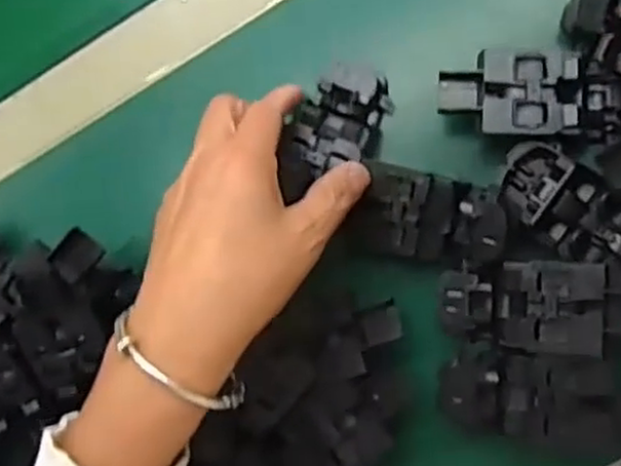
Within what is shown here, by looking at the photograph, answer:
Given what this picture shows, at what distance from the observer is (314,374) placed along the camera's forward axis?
0.371 m

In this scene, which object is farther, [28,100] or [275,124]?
[28,100]

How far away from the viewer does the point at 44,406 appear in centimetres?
39.8

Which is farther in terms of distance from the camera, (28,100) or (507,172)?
(28,100)

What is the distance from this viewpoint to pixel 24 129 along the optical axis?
0.443m

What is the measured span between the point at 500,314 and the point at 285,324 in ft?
0.353

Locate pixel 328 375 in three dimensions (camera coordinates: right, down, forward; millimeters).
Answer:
(9, 72, 370)

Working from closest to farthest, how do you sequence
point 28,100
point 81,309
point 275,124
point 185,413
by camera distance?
point 185,413, point 275,124, point 81,309, point 28,100

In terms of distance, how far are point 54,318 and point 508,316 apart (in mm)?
229

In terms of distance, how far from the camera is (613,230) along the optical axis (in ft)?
1.179

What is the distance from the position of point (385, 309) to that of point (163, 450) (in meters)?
0.128

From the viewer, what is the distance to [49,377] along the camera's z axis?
1.293 ft

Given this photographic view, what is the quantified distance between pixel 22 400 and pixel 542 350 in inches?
10.73

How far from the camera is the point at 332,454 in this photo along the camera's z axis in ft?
1.213

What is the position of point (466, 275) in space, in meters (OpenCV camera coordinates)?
(0.078, 0.021, 0.366)

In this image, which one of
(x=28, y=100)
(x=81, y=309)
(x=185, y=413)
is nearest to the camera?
(x=185, y=413)

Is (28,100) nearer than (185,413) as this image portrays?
No

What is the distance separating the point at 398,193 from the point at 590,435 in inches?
5.79

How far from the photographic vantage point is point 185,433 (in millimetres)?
304

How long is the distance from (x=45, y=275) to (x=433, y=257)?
0.197 m

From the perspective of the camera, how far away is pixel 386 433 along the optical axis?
0.366 metres

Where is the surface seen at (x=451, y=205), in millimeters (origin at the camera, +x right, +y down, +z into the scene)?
(69, -13, 359)

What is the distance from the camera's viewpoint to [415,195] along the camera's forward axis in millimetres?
362
